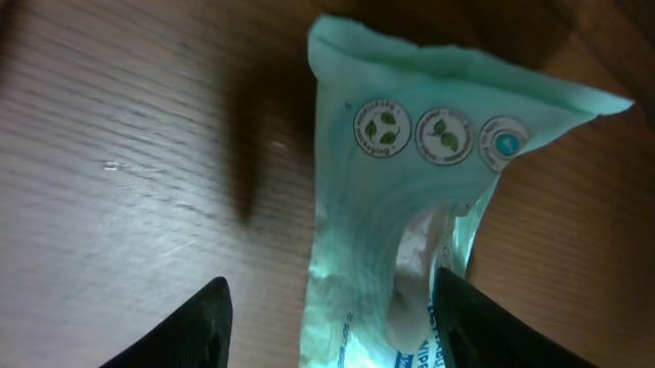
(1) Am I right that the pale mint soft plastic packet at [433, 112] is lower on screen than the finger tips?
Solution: No
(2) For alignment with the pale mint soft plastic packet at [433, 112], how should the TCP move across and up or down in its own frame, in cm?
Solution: Right by 3.2 centimeters / up by 4.9 centimeters
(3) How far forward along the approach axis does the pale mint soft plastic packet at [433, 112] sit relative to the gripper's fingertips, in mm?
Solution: 26 millimeters
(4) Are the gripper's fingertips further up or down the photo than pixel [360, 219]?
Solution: Down
